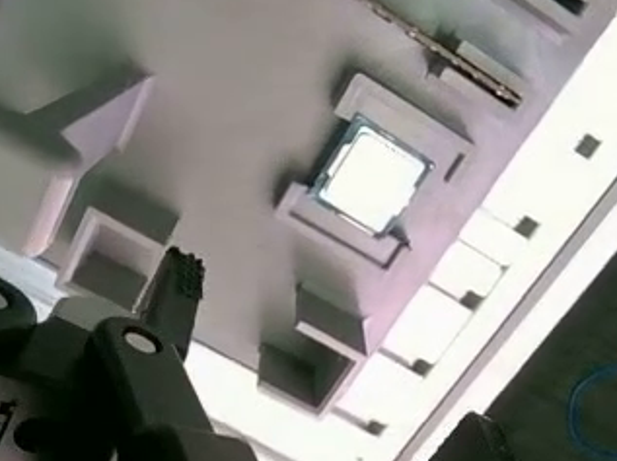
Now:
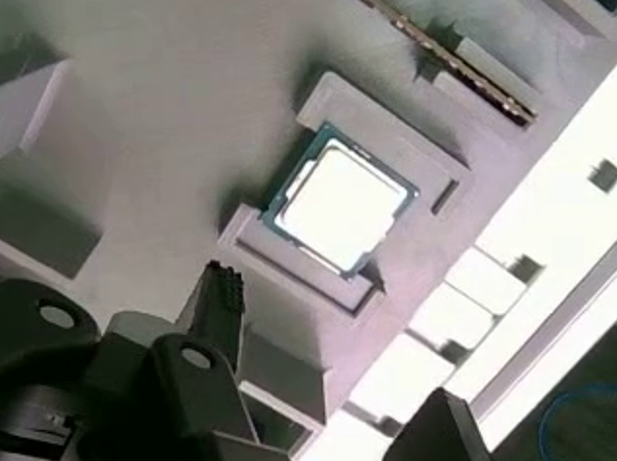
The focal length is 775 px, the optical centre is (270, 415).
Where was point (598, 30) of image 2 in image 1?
[567, 29]
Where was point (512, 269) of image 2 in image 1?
[515, 227]
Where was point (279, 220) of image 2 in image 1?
[323, 194]
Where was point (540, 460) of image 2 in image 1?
[571, 440]
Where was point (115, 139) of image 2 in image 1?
[191, 136]
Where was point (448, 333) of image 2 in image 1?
[465, 284]
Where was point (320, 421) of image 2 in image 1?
[364, 360]
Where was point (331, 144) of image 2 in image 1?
[363, 131]
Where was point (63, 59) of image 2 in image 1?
[150, 76]
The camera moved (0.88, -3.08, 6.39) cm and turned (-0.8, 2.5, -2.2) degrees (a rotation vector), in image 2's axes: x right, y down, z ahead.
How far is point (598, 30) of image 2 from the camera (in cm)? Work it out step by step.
In image 1: (567, 29)
Lens distortion: too large to triangulate
Depth by eye ≈ 21.1 cm
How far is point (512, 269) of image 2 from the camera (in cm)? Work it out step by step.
In image 1: (515, 227)
Lens distortion: small
Without the rotation = (515, 227) rotated by (0.8, -2.5, 2.2) degrees = (486, 227)
Shift in y = 227 - 269 = -42 px
Pixels from centre = 227 - 415 = -188 px
Depth = (focal length * move down - pixels from centre * move ahead) / shift = (775 * (-3.08) - (-188) * 6.39) / (-42) = (-2387 - (-1201.32)) / (-42) = -1185.68 / (-42) = 28.2 cm
